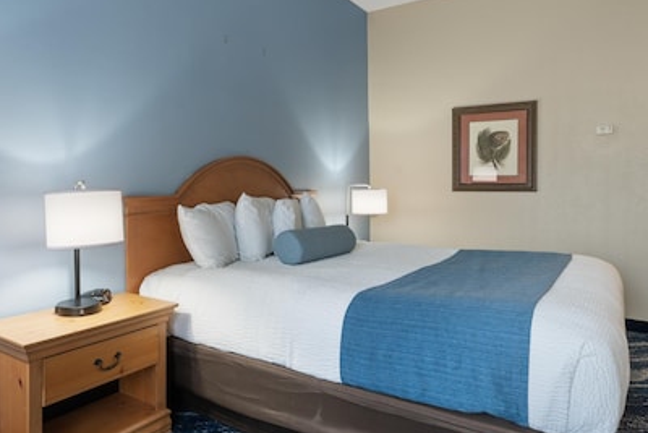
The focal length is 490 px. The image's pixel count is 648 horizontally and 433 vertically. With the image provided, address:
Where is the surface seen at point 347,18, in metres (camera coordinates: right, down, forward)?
(0.21, -1.97, 4.83)

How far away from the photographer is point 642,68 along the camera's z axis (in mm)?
4185

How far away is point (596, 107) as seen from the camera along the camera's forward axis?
4.35 m

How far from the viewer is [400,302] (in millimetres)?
1960

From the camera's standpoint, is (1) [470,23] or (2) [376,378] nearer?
(2) [376,378]

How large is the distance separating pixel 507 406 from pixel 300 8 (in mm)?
3406

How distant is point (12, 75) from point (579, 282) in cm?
261

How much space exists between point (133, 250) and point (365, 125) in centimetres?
328

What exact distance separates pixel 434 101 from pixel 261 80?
6.70 feet

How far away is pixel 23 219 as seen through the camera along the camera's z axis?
6.51 feet

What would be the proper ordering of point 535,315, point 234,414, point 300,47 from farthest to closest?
point 300,47
point 234,414
point 535,315

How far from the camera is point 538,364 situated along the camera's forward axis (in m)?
1.67

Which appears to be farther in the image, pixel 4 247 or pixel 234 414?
pixel 234 414

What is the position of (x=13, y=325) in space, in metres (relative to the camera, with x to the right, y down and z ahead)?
(-1.22, 0.43, 1.79)

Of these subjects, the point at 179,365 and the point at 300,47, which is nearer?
the point at 179,365

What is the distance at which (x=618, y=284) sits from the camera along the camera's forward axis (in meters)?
2.73

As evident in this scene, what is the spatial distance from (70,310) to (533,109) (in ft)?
13.4

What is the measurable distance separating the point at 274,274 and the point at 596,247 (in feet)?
10.6

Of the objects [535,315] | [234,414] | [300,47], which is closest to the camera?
[535,315]

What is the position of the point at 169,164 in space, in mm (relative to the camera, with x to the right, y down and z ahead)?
(-926, -309, 2790)

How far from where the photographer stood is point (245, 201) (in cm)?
297

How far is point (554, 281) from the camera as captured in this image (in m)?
2.34

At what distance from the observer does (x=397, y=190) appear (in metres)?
5.19
